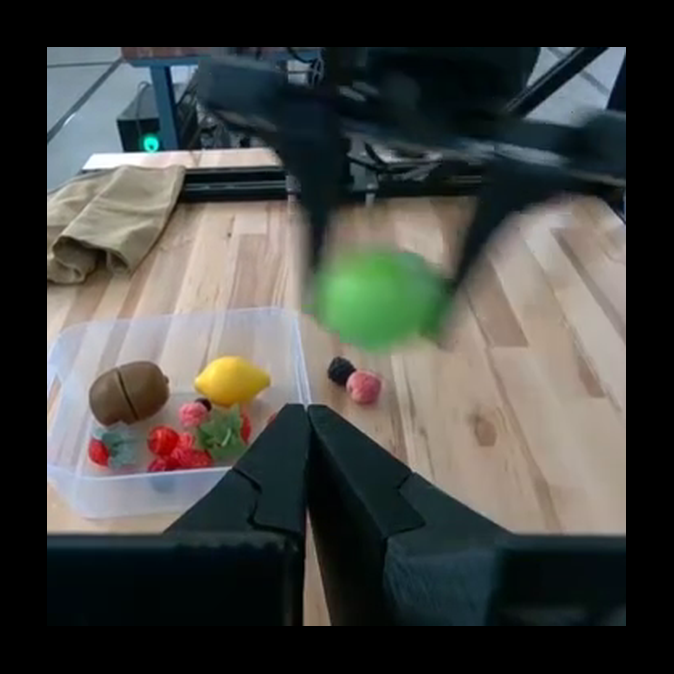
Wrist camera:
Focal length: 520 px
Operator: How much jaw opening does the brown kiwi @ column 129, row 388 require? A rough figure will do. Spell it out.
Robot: Seven centimetres.
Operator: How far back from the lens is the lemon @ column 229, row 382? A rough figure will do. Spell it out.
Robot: Forty-three centimetres.
